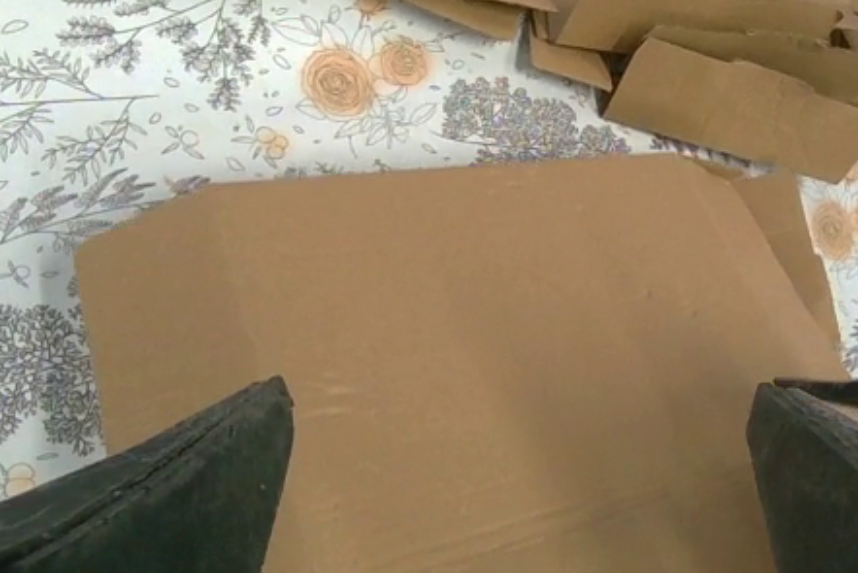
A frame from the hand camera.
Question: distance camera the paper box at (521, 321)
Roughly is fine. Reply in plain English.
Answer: Around 0.37m.

